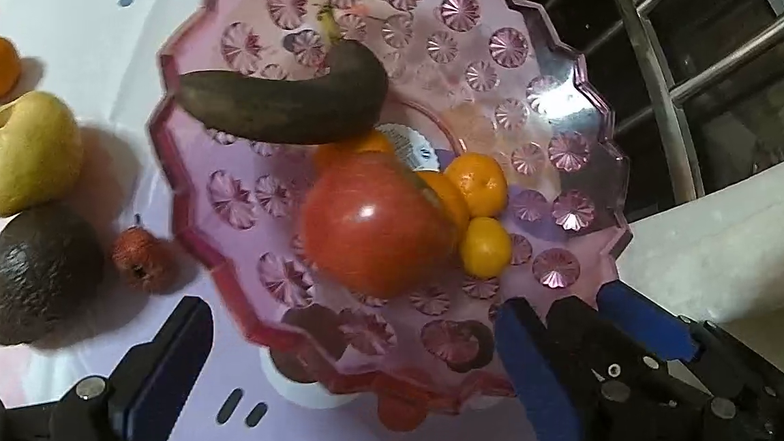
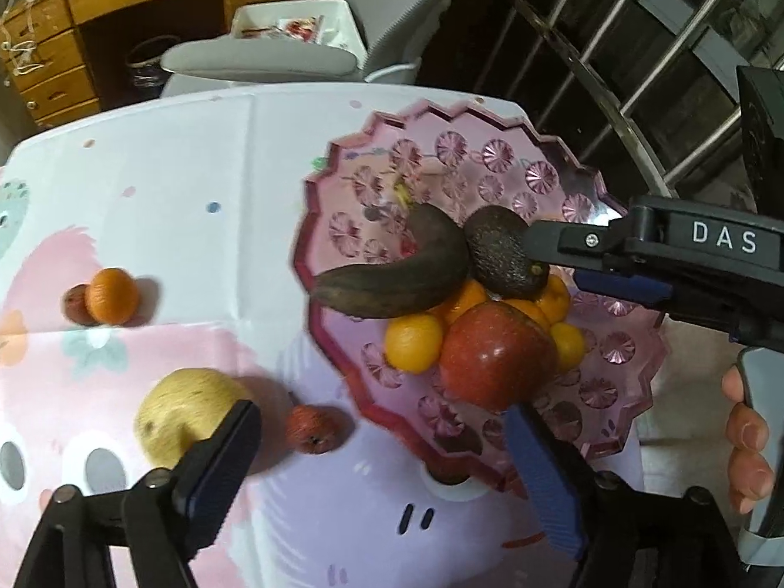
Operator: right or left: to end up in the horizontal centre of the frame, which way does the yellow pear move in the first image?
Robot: right
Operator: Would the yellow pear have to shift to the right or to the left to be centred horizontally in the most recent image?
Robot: right
